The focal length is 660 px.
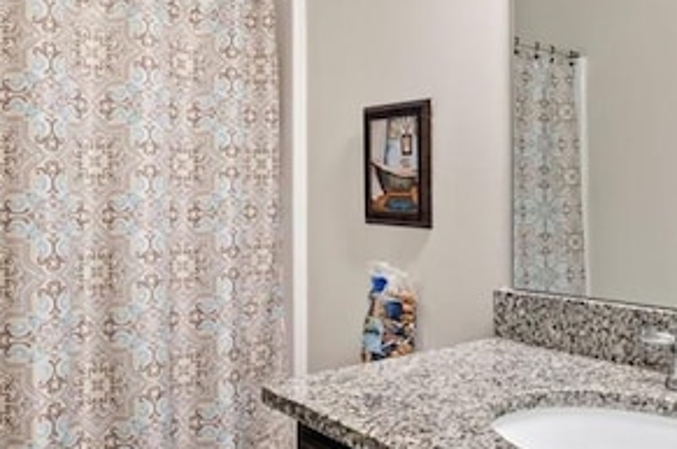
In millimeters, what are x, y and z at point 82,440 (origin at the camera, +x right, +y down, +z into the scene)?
(-632, 543, 1727)

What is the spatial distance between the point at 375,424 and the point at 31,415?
1.11m

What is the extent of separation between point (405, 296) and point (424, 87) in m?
0.51

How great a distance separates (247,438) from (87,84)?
1.09m

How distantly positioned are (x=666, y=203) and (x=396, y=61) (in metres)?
0.76

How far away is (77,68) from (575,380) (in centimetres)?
140

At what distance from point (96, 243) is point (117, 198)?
0.12 meters

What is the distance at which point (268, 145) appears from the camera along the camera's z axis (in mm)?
2012

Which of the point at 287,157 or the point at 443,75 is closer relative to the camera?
the point at 443,75

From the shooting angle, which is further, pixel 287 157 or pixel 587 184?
pixel 287 157

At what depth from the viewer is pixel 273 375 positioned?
6.68ft

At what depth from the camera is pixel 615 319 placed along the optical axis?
113 cm

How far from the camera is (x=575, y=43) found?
49.2 inches

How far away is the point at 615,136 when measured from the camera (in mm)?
1211

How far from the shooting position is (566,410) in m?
0.98

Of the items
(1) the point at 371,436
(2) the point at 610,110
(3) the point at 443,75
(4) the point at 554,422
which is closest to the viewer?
(1) the point at 371,436

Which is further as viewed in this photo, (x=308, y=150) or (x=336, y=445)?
(x=308, y=150)

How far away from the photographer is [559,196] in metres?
1.29

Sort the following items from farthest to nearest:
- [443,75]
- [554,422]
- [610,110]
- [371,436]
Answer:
1. [443,75]
2. [610,110]
3. [554,422]
4. [371,436]

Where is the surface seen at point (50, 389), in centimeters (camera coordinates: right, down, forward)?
(-68, 40, 166)

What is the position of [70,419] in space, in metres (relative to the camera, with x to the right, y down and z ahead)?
(-0.65, 0.49, 1.71)

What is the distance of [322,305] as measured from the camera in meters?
1.94

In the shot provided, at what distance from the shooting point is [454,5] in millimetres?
1464
